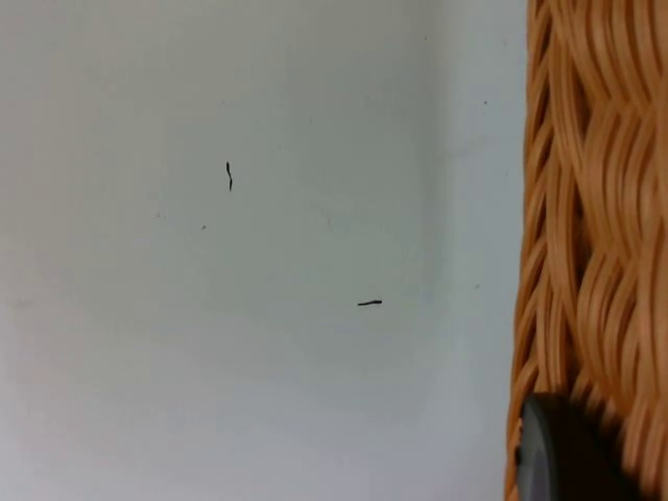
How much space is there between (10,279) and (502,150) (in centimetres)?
26.1

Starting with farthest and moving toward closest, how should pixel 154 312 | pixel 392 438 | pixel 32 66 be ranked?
pixel 392 438 > pixel 154 312 > pixel 32 66

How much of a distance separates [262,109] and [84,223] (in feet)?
0.324

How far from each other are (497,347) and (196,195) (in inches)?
7.77

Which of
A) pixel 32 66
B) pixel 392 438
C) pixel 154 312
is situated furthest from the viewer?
pixel 392 438

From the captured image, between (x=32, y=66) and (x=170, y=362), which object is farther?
(x=170, y=362)

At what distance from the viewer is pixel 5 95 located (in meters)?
0.272

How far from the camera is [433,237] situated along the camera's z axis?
357 mm

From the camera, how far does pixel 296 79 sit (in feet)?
1.038

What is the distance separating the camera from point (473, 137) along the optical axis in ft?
1.172

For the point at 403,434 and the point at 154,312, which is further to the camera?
the point at 403,434

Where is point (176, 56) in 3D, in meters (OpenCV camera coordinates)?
(-0.074, -0.094, 0.295)

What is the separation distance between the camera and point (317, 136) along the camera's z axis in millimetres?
324

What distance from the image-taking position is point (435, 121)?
0.347m

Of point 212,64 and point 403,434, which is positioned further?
point 403,434

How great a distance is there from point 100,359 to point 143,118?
0.113 metres

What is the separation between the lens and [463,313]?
0.371 m

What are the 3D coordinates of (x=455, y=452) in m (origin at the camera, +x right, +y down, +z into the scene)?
(0.069, 0.113, 0.381)

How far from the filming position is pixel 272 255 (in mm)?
324

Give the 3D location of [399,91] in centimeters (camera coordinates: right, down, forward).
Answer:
(3.2, -9.0, 33.7)

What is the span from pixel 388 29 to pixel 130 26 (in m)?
0.127

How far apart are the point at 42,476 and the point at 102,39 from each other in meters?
0.200

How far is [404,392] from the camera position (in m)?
0.364
